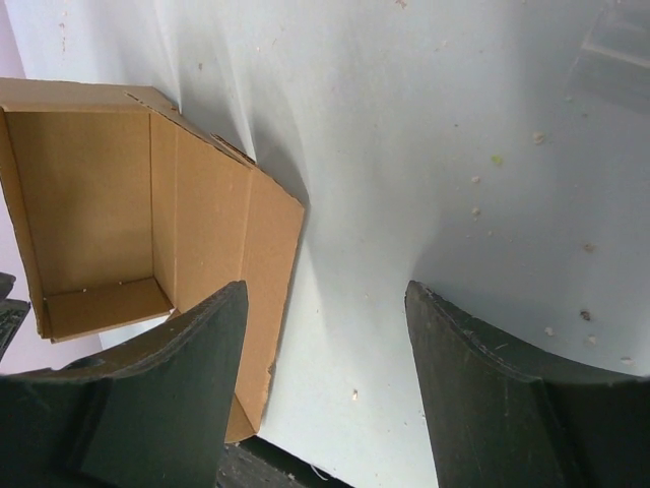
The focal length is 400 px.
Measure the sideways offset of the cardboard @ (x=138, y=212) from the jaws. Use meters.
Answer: About 0.160 m to the left.
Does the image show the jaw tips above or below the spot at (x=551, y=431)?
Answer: The jaw tips appear above the spot at (x=551, y=431) in the image.
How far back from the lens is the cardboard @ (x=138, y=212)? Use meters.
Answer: It's about 0.334 m away.
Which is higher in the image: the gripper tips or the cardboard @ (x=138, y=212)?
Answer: The cardboard @ (x=138, y=212) is higher in the image.
